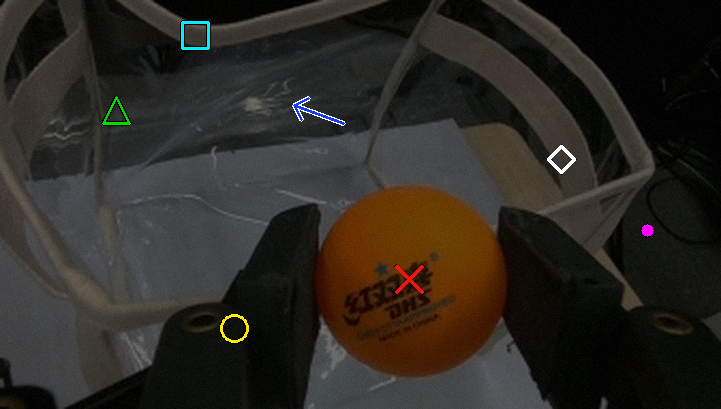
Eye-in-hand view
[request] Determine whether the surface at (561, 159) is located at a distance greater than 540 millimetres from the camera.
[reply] no
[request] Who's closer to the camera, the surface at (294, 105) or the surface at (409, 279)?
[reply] the surface at (409, 279)
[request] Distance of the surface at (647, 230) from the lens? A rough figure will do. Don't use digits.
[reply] one thousand four hundred twenty-two millimetres
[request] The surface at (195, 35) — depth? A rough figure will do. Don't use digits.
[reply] two hundred nine millimetres
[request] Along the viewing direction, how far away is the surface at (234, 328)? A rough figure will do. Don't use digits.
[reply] sixty-five millimetres
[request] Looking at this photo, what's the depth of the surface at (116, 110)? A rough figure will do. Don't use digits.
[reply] three hundred eight millimetres
